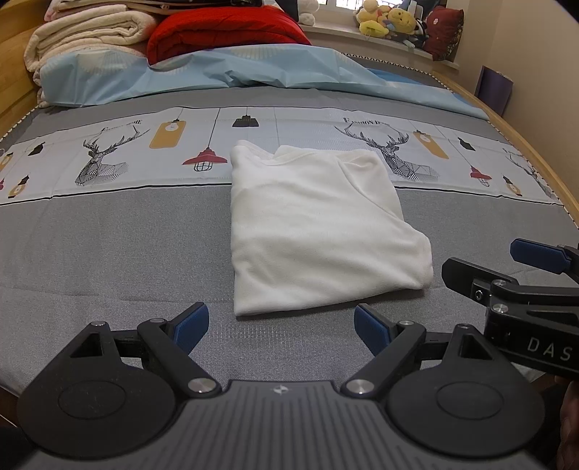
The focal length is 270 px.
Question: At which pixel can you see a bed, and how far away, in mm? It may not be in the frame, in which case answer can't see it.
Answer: (108, 253), 312mm

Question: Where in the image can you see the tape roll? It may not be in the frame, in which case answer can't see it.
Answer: can't see it

